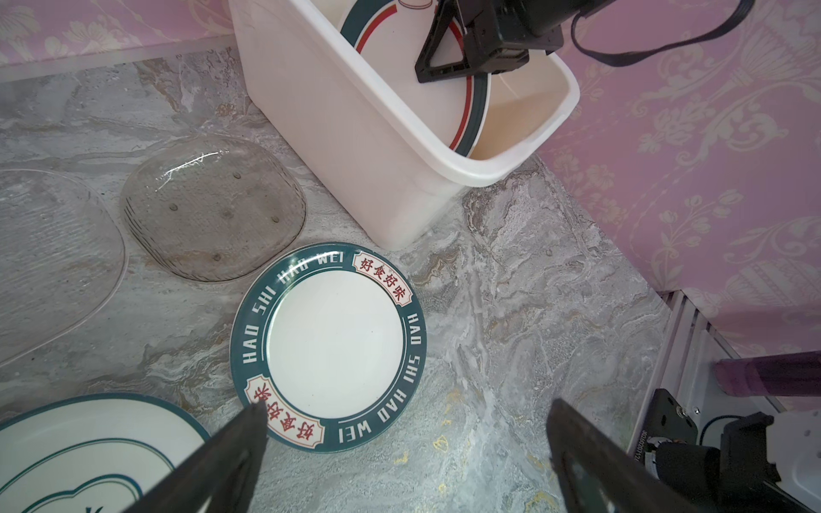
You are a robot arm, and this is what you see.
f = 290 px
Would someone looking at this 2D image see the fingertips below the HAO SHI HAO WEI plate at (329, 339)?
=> yes
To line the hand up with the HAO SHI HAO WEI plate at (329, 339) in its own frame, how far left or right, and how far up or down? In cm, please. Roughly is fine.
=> 8 cm to the left / 11 cm down
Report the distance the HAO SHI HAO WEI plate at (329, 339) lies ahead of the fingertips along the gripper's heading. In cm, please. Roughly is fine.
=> 15 cm
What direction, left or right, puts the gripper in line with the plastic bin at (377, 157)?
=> left
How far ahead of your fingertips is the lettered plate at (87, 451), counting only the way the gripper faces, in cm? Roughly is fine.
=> 6 cm
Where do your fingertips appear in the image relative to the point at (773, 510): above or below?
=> above
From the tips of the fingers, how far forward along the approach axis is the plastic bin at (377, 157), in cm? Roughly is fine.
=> 18 cm
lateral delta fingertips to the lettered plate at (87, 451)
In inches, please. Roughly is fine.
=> 9 in to the left
